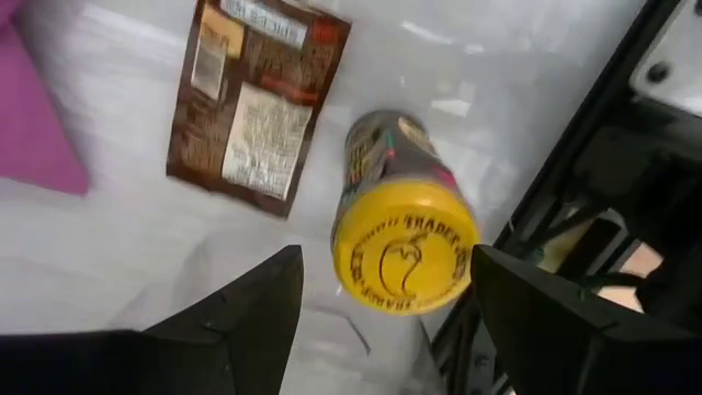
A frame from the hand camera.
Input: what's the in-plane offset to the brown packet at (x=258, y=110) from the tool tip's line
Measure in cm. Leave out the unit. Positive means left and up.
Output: 6.4, 3.4
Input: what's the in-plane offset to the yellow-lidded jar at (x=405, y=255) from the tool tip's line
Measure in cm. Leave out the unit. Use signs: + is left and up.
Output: -0.4, 0.1
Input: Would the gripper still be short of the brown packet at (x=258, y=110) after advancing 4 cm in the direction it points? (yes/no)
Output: yes
